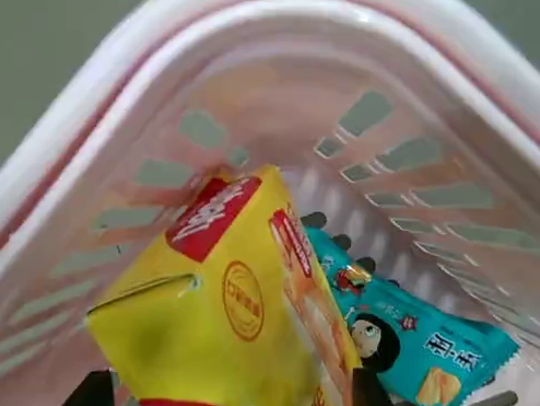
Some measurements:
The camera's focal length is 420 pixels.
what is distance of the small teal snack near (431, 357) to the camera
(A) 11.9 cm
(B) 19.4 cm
B
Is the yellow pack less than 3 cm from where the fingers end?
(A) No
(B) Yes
A
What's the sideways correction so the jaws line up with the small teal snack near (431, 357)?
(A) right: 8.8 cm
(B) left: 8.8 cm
A
